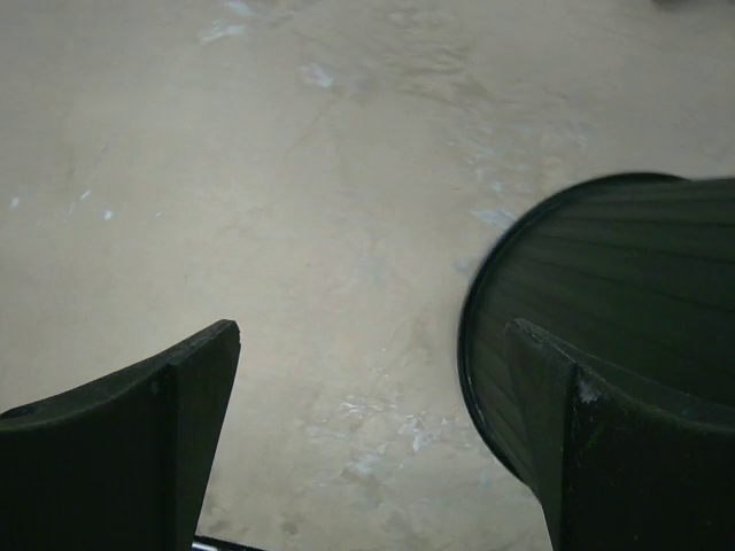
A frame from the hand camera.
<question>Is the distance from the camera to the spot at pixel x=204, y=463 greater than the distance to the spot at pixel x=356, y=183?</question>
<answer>No</answer>
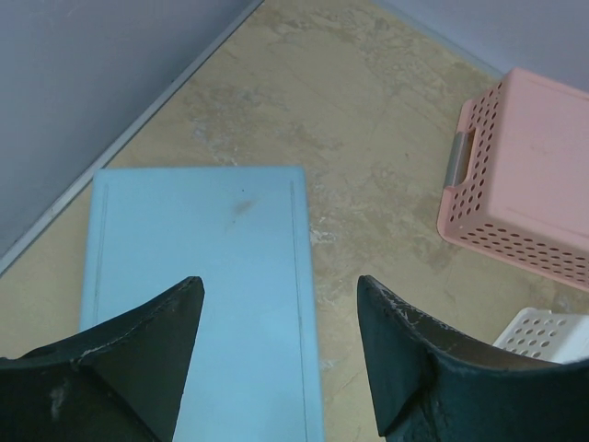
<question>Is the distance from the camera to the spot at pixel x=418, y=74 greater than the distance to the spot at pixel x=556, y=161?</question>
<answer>Yes</answer>
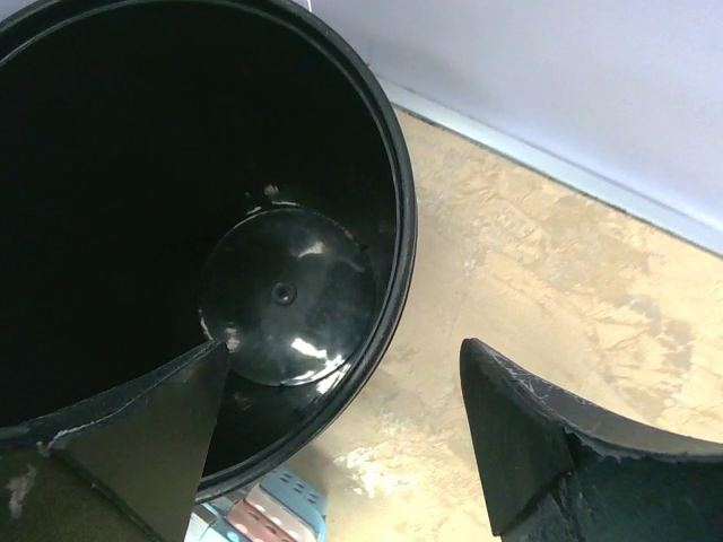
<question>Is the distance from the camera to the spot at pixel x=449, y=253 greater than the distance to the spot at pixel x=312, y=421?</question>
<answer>Yes</answer>
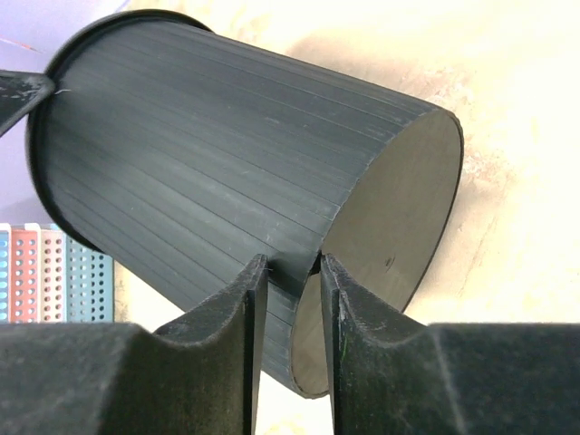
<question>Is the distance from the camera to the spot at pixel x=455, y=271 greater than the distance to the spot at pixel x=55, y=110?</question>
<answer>Yes</answer>
